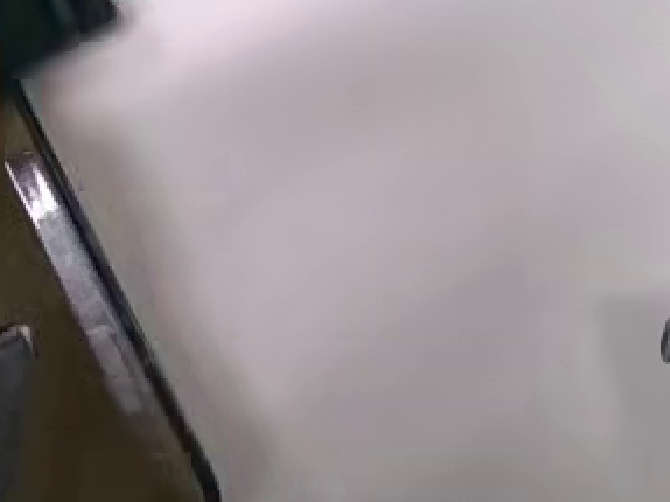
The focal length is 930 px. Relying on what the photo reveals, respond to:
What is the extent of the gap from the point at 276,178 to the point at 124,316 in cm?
3.0

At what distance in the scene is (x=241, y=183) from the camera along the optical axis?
0.435ft

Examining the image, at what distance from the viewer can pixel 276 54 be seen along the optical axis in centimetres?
14.5

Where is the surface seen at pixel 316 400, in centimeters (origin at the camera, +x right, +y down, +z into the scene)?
(-0.3, 1.9, 11.8)

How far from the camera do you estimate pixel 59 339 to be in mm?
117

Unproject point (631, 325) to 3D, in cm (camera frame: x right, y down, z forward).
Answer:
(3.9, 1.0, 12.6)

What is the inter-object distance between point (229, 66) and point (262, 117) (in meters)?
0.011

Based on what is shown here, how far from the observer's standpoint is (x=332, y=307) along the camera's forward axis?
4.89 inches

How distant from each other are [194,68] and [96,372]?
2.04 inches

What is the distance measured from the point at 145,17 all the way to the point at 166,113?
1.9 centimetres

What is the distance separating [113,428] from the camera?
11.2cm

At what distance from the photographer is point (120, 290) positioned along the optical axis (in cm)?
12.2

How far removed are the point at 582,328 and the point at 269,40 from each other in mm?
64

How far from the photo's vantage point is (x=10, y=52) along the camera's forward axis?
13.6 cm

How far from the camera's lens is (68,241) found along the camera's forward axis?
12.4 centimetres

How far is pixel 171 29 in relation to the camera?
14.5 centimetres

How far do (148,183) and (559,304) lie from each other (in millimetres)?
59

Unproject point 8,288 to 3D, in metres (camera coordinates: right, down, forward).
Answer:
(-0.044, 0.005, 0.120)
